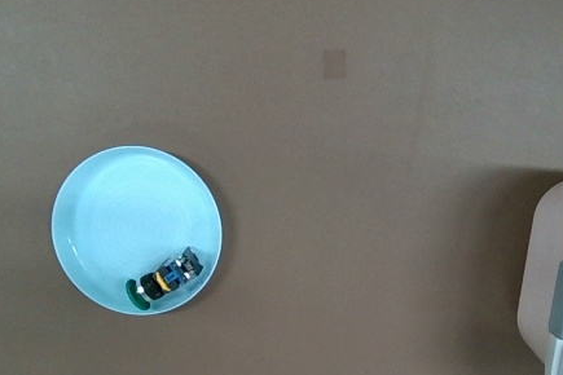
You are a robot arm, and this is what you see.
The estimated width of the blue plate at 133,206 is 7.3 in.
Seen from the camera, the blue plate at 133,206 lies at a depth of 21.6 in.
